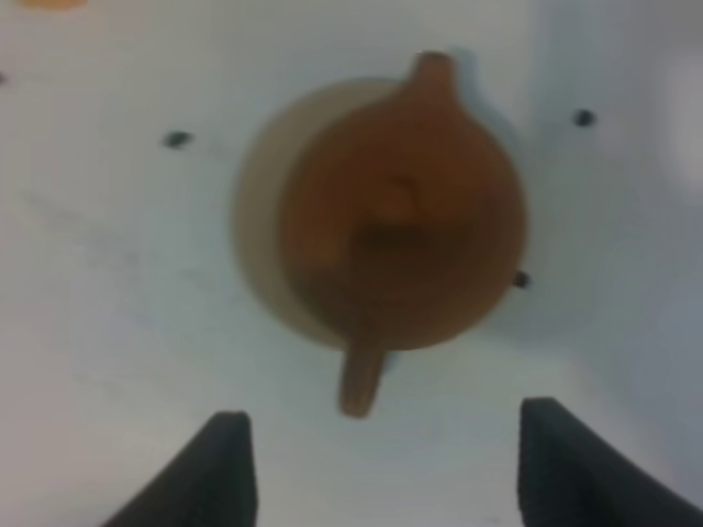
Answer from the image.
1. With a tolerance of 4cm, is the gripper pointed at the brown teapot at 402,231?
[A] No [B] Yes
[B] Yes
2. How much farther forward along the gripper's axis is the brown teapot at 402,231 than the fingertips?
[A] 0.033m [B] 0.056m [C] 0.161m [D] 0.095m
[D] 0.095m
